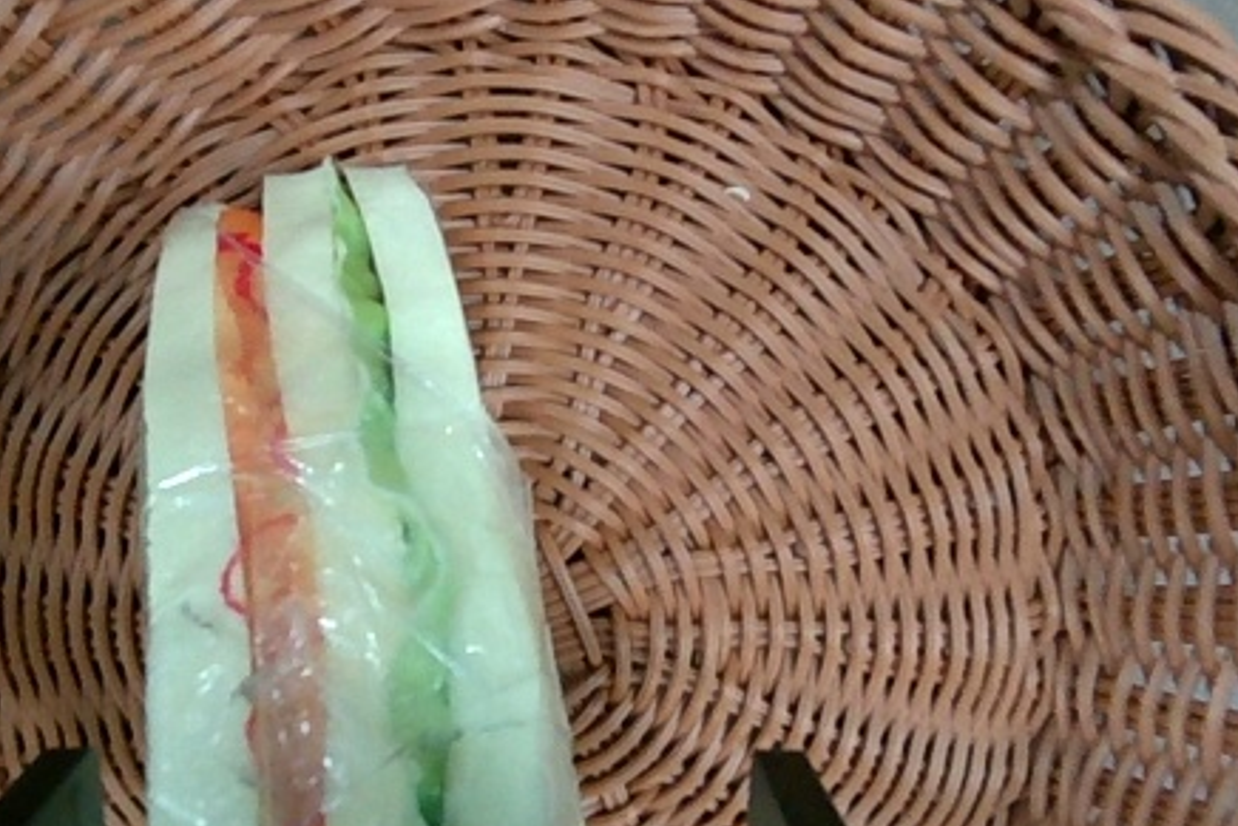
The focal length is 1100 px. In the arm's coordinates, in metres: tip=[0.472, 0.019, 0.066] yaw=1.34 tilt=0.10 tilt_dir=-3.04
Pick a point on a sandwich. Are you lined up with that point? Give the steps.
Sandwich: pixel (353, 659)
Where the gripper would land: (434, 770)
Error right in the image ~ -0.006 m
Error up in the image ~ 0.026 m
Image right, in the arm's axes = (cos(yaw), sin(yaw)) = (cos(1.34), sin(1.34)) = (0.229, 0.973)
Image up, in the arm's axes = (-sin(yaw), cos(yaw)) = (-0.973, 0.229)
Move = error right * image right + error up * image up = -0.006 * (0.229, 0.973) + 0.026 * (-0.973, 0.229) = (-0.027, 0.000) m
Target = tip + move = (0.472, 0.019) + (-0.027, 0.000) = (0.445, 0.019) m
Distance to move = sqrt((-0.027)**2 + 0.000**2) = 0.027 m
Lined up (within 0.02 m)? 0.027 >= 0.02, so no
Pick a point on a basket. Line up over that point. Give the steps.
Basket: pixel (881, 293)
Where the gripper would land: (434, 770)
Error right in the image ~ 0.080 m
Error up in the image ~ 0.071 m
Image right, in the arm's axes = (cos(yaw), sin(yaw)) = (cos(1.34), sin(1.34)) = (0.229, 0.973)
Image up, in the arm's axes = (-sin(yaw), cos(yaw)) = (-0.973, 0.229)
Move = error right * image right + error up * image up = 0.080 * (0.229, 0.973) + 0.071 * (-0.973, 0.229) = (-0.051, 0.094) m
Target = tip + move = (0.472, 0.019) + (-0.051, 0.094) = (0.421, 0.113) m
Distance to move = sqrt((-0.051)**2 + 0.094**2) = 0.107 m
Lined up before moving (within 0.02 m)? 0.107 >= 0.02, so no
